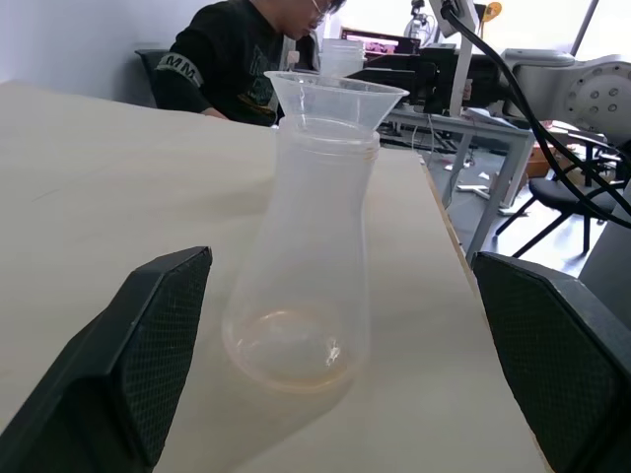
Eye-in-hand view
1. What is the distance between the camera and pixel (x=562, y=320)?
6.7 cm
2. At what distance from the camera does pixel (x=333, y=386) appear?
19.8 cm
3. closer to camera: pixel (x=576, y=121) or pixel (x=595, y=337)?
Pixel (x=595, y=337)
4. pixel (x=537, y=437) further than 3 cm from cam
Yes
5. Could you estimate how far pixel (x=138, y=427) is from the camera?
6.2 cm
